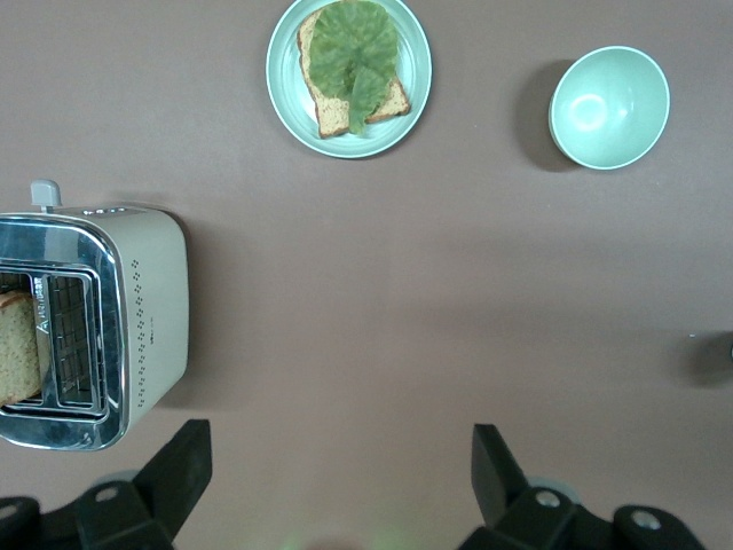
<question>Provide the 3D position vector of the toaster in the camera's frame, axes x right, y down, z forward, in mm.</question>
<answer>[-259, -8, 429]</answer>
